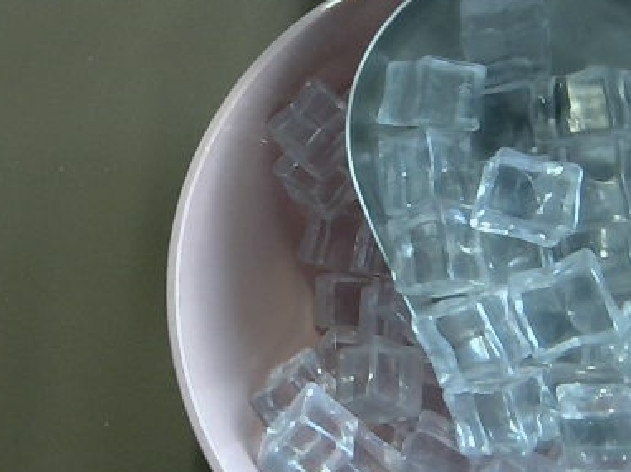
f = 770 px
**what depth is point (194, 204) at**
Approximately 22.1 cm.

**what depth is point (393, 446) at**
Approximately 25.1 cm.

**what depth is point (368, 366) at**
Approximately 25.1 cm.

**what depth is point (572, 116) at**
Approximately 23.0 cm.

**what depth is point (38, 358) at**
Approximately 31.2 cm.

**what depth is point (457, 121) at**
Approximately 22.9 cm.

